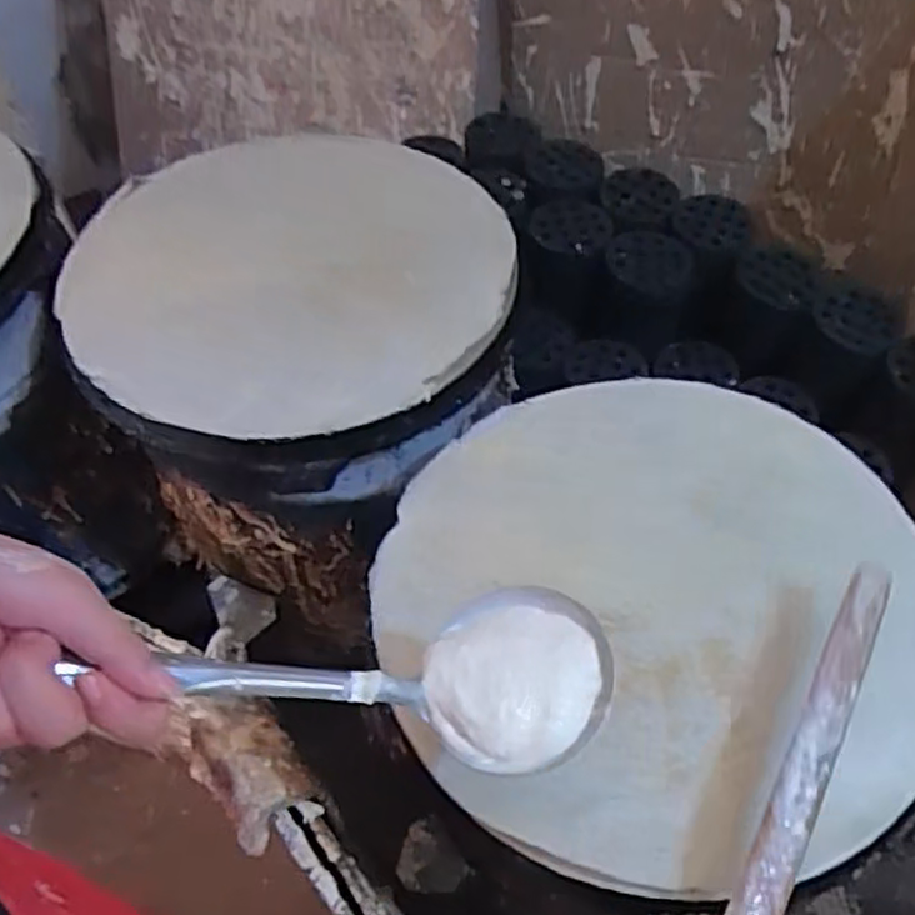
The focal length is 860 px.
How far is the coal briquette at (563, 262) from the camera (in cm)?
104.3
